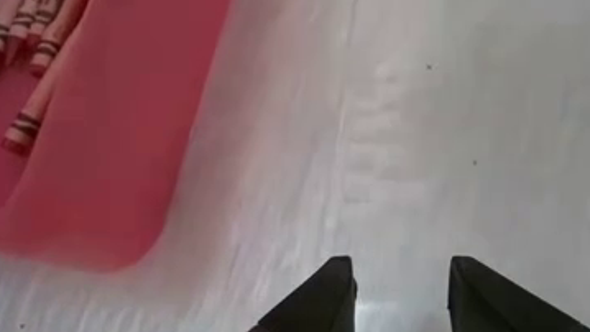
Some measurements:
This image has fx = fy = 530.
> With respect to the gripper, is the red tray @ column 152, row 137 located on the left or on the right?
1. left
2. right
1.
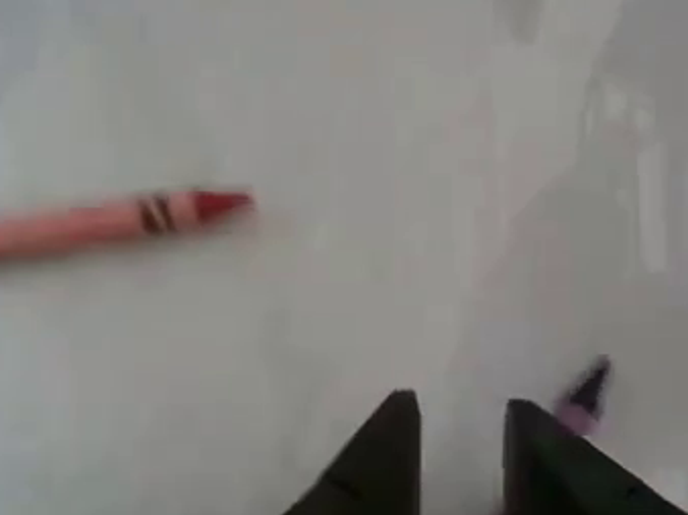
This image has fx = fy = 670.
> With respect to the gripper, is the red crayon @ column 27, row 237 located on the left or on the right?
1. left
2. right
1.
